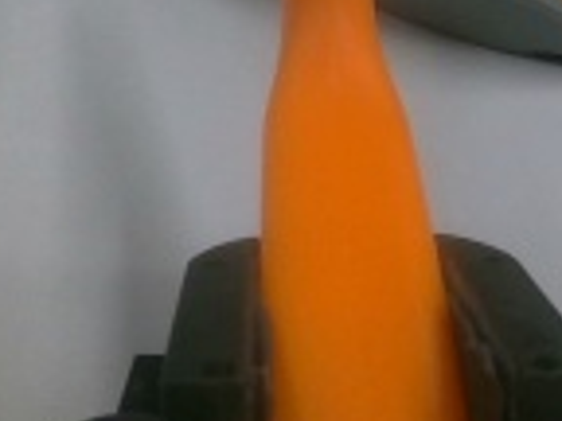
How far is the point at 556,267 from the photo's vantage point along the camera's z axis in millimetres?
210

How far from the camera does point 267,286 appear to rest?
93 millimetres

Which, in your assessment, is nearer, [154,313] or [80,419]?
[80,419]

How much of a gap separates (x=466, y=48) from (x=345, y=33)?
18.0cm

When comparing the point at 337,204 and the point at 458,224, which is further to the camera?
the point at 458,224

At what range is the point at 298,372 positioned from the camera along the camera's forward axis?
84mm

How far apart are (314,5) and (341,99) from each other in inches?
0.65

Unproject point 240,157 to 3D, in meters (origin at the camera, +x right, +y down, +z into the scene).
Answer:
(-0.010, -0.013, 0.215)

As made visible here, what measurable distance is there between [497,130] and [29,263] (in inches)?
5.48

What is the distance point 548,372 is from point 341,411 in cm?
1.9

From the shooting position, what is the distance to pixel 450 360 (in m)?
0.086

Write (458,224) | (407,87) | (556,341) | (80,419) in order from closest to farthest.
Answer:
1. (556,341)
2. (80,419)
3. (458,224)
4. (407,87)

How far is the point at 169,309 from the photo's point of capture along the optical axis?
17.5 cm

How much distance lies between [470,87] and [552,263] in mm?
71

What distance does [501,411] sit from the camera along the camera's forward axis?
7.5 cm

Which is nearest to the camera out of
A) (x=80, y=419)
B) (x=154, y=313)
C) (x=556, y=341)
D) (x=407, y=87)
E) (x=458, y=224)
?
(x=556, y=341)

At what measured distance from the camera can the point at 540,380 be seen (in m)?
0.074

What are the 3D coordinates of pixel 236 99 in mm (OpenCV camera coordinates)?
(-12, -30, 231)

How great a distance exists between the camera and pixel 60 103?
8.47 inches

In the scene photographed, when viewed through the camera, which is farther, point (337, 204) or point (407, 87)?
point (407, 87)

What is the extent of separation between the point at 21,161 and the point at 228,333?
12.8 cm

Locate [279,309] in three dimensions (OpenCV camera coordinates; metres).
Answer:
(0.000, 0.011, 0.090)

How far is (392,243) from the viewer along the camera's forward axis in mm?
90
